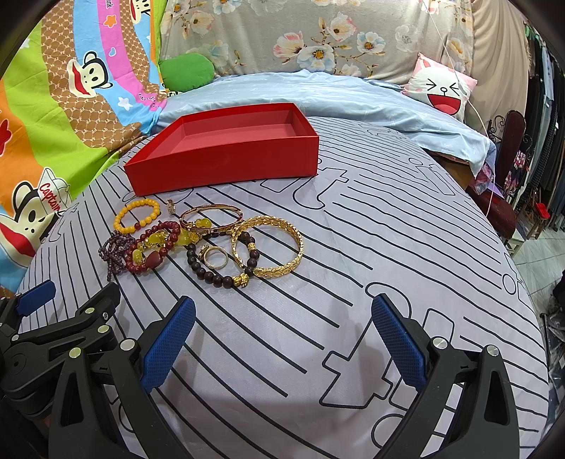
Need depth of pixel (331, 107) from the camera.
20.0 inches

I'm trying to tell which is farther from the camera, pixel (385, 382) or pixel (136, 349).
pixel (385, 382)

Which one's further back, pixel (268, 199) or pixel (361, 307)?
pixel (268, 199)

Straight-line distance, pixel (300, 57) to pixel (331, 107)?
32.9 inches

